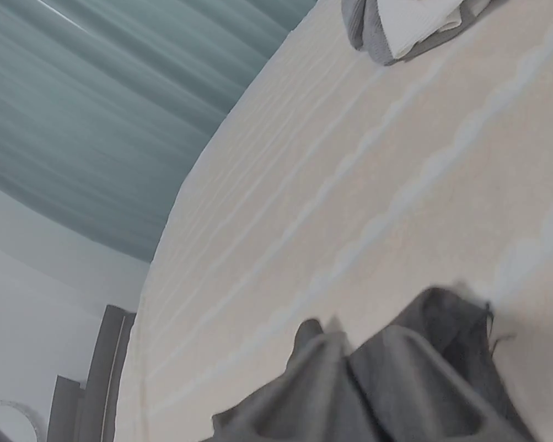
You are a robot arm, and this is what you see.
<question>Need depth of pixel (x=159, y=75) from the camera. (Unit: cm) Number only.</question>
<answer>150.4</answer>
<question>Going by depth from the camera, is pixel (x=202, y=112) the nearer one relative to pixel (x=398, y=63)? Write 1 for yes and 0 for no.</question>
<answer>0</answer>
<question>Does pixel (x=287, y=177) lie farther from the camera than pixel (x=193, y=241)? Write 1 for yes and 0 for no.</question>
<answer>0</answer>
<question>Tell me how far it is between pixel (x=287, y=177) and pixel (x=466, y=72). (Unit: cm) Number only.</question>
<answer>21.9</answer>
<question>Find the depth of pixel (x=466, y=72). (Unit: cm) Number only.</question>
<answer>14.5</answer>
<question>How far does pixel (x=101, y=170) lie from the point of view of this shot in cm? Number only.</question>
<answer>201.3</answer>
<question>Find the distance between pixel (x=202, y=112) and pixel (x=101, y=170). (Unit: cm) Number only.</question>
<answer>97.2</answer>
